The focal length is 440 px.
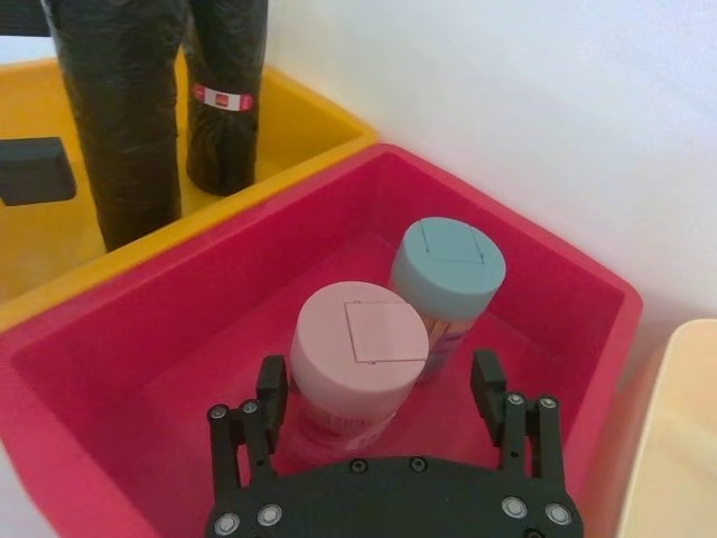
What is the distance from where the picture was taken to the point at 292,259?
9.96 inches

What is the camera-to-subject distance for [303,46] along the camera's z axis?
30.7cm

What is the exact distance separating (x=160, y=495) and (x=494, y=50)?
27.1 cm

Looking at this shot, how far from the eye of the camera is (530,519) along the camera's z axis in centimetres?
9.2

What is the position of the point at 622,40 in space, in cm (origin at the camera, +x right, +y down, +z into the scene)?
(12.1, -10.5, 20.1)

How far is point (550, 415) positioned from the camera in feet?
0.458

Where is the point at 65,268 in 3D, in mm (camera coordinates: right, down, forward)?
(-165, 0, 244)

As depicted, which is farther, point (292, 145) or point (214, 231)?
point (292, 145)

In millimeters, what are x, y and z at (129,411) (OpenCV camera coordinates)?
(-105, 65, 199)

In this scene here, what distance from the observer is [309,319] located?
0.145m

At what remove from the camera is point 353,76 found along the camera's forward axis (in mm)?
294

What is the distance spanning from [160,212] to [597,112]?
233mm

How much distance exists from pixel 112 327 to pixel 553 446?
161 mm

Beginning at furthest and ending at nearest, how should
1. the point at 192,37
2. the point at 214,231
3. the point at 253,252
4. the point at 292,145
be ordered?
the point at 292,145, the point at 192,37, the point at 253,252, the point at 214,231

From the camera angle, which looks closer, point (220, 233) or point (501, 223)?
point (220, 233)

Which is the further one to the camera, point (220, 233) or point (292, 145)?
point (292, 145)

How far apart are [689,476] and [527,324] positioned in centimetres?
11.3

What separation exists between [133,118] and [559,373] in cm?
26.2

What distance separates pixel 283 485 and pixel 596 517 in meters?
0.114

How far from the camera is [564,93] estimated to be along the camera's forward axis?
0.227 m

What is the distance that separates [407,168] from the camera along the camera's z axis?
269mm

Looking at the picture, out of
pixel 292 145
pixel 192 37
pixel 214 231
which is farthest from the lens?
pixel 292 145

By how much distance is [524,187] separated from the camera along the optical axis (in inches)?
10.29
